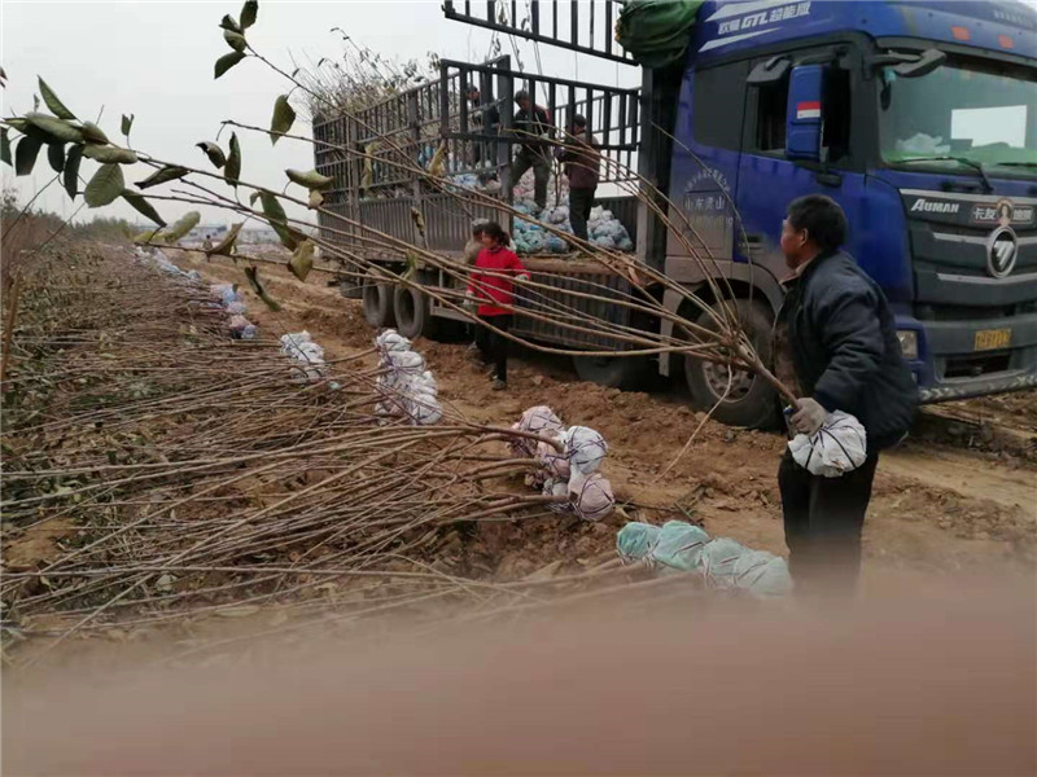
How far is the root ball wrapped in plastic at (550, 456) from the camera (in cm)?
332.9
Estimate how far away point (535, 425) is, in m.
3.631
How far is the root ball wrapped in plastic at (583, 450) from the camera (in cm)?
321.7
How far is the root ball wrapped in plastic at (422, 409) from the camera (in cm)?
404.7
